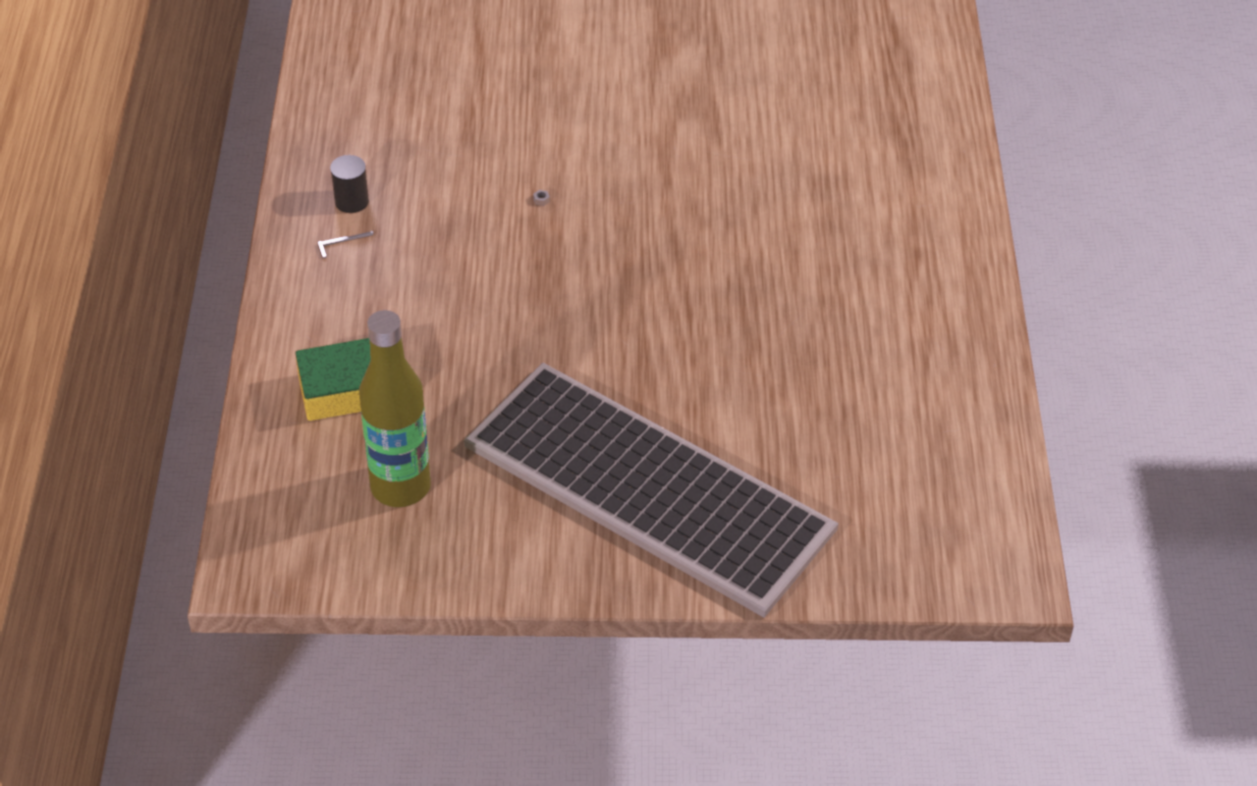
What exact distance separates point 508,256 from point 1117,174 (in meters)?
1.42

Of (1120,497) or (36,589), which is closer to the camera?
(36,589)

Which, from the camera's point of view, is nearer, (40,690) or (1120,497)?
(40,690)

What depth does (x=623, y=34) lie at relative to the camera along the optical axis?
2.65m

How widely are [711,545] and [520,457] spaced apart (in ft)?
0.70

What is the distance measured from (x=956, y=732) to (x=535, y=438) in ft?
2.83

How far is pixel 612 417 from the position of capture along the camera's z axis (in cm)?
222.9

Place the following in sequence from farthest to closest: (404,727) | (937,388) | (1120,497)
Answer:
1. (1120,497)
2. (404,727)
3. (937,388)

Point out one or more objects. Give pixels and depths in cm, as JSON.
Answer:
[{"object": "keyboard", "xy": [653, 488], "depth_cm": 216.4}, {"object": "hex key", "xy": [340, 241], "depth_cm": 240.7}]

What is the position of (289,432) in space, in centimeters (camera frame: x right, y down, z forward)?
(-34.1, 4.0, 222.8)

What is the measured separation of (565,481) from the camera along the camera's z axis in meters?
2.17

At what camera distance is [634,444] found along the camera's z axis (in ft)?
7.22

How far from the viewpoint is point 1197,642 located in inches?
113.64

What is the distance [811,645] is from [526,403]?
0.79 meters

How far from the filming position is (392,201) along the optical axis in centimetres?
245.4

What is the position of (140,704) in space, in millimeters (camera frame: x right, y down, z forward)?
(-616, 394, 2801)

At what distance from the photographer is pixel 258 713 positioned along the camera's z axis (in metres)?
2.79

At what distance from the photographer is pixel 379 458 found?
2115mm
